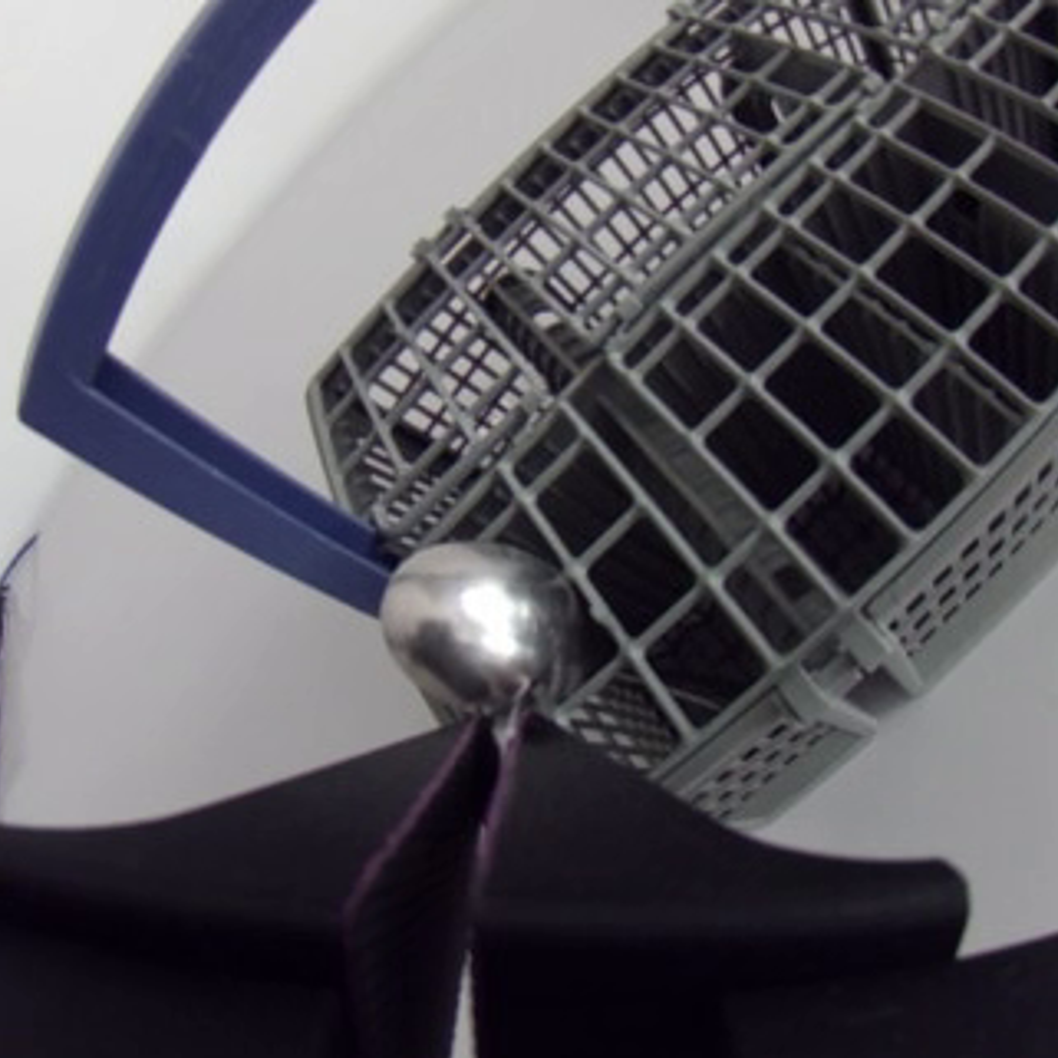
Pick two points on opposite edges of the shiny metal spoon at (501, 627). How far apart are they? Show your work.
Actual span ≈ 3.2 cm
Edges: (384, 635), (578, 623)
Span in the image = √((578 − 384)² + (635 − 623)²) = 194 px
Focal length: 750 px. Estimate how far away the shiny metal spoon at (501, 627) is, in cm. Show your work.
Depth = focal length × actual span ÷ span in the image = 750 × 3.2 ÷ 194 = 12.4 cm
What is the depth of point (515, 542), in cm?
14.4
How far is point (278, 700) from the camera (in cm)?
35.0
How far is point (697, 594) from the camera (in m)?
0.12
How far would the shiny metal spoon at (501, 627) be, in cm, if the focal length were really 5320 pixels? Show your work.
Depth = focal length × actual span ÷ span in the image = 5320 × 3.2 ÷ 194 = 87.8 cm
